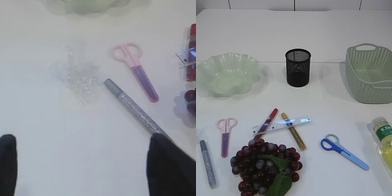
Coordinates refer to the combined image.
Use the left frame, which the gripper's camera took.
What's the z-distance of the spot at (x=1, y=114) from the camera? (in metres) 0.403 metres.
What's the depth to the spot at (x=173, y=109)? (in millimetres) 426 millimetres.
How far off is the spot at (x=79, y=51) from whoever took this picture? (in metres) 0.482 metres.
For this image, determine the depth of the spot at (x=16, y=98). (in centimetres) 42.0 centimetres.
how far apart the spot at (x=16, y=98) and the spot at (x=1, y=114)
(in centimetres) 3.2 centimetres.
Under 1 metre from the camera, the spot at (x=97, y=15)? Yes.
